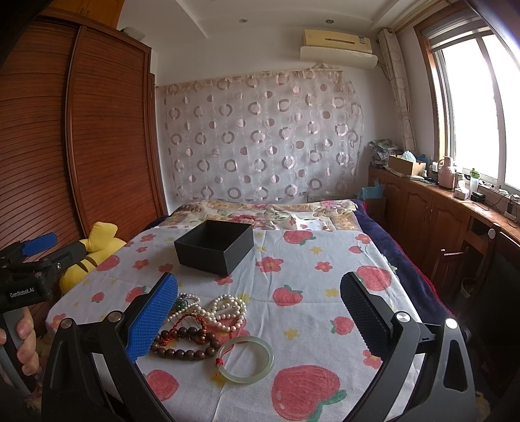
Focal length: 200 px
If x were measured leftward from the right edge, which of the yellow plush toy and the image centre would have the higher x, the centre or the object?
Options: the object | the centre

the object

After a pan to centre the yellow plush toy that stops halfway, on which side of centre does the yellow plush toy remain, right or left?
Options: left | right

left

